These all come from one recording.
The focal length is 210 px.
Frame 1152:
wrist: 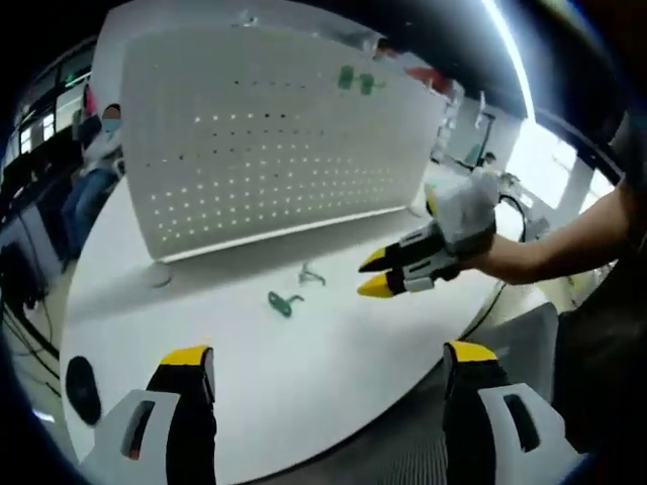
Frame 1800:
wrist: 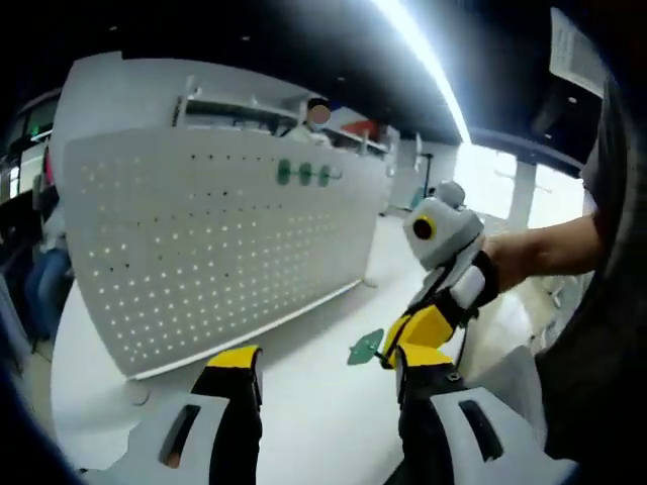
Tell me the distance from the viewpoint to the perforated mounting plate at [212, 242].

Roughly 11 in.

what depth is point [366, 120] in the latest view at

Estimated at 162 in.

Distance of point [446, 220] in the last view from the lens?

It's 7 in away.

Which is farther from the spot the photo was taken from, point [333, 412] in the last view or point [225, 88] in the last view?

Point [225, 88] in the last view is the farther one.

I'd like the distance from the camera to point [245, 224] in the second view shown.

12 in, roughly.

